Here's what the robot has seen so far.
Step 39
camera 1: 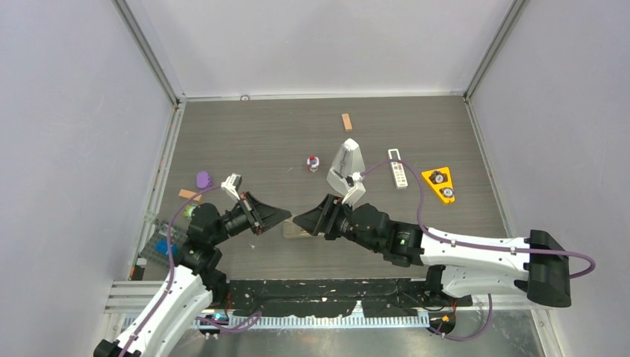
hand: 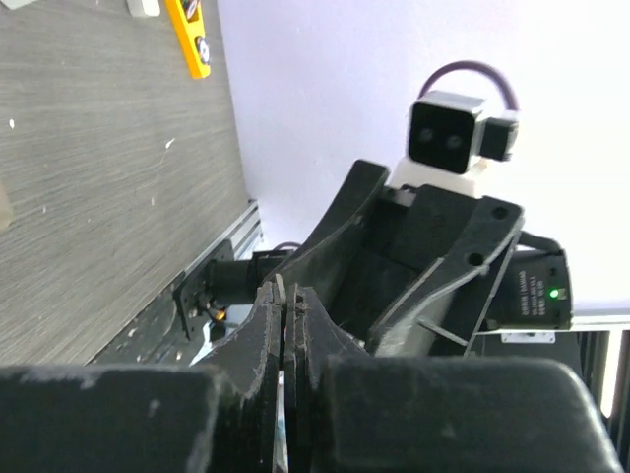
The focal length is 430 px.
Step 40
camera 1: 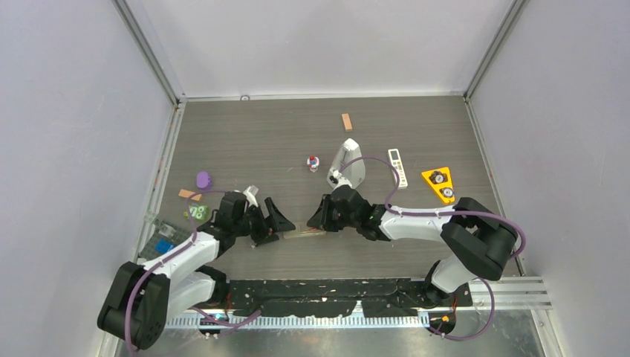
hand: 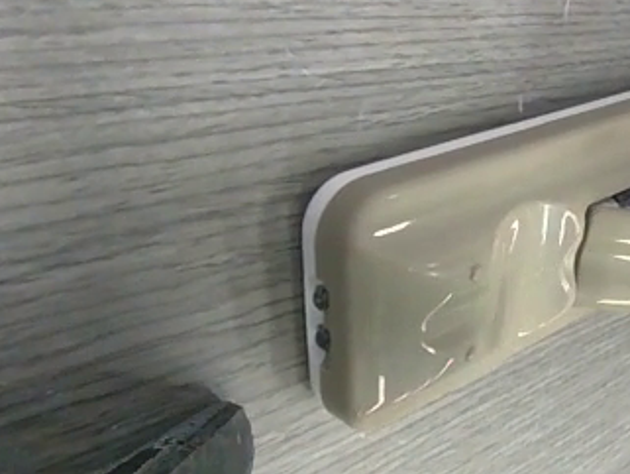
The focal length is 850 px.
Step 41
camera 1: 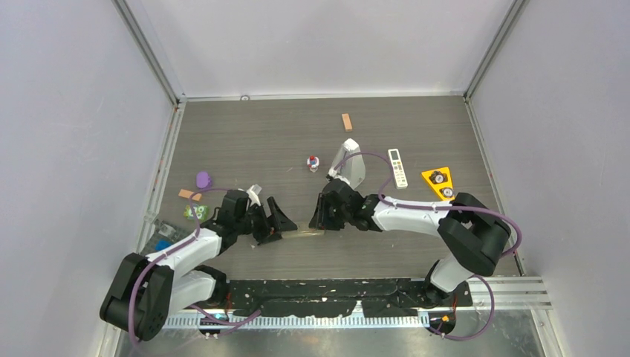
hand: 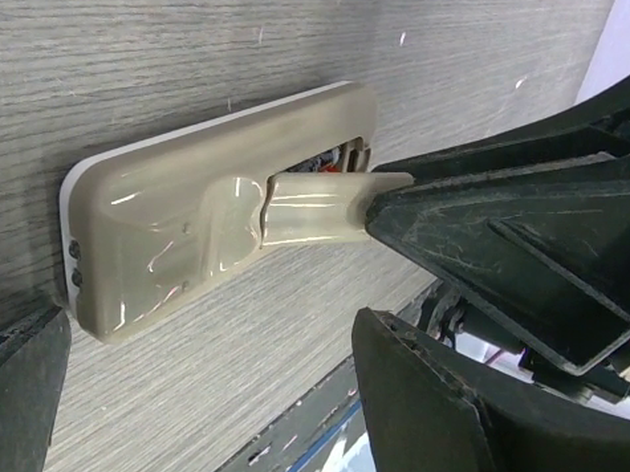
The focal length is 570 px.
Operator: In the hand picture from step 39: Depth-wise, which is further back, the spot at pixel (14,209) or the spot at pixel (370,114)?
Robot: spot at pixel (370,114)
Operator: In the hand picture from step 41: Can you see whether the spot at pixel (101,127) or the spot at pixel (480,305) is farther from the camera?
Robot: spot at pixel (480,305)
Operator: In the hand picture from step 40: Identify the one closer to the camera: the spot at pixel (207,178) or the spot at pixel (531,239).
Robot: spot at pixel (207,178)
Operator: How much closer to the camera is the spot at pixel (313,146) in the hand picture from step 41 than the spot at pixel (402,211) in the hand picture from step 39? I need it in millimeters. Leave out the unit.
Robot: 77
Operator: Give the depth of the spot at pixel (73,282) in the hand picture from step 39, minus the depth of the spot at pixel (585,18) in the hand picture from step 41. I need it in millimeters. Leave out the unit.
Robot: -243
